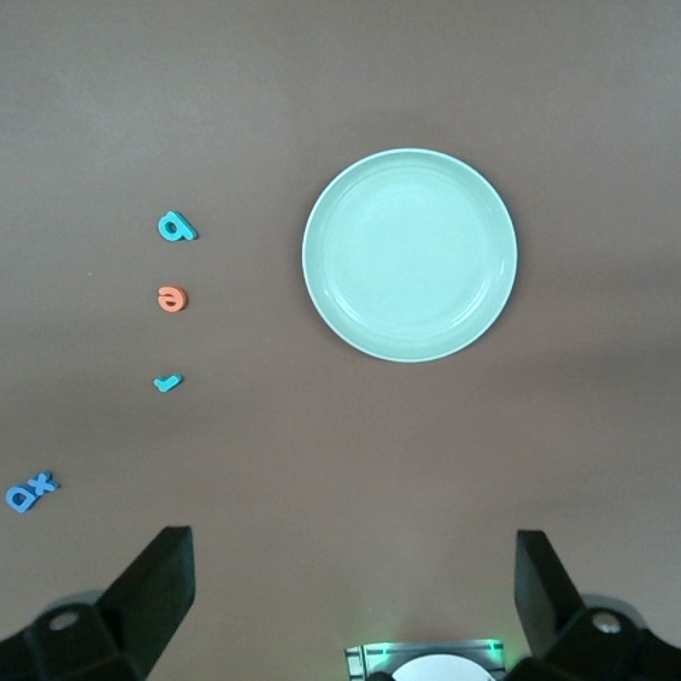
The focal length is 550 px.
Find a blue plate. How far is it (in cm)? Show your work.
Position in the image: (410, 237)
Edges: (302, 255), (515, 255)
Apparent size = 515 - 302 = 213 px
Physical size ≈ 19.7 cm
Distance = focal length * physical size / apparent size = 550 * 19.7 / 213 = 50.9 cm
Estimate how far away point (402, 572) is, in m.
0.645
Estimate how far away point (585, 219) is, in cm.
51.6
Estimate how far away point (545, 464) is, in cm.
59.7
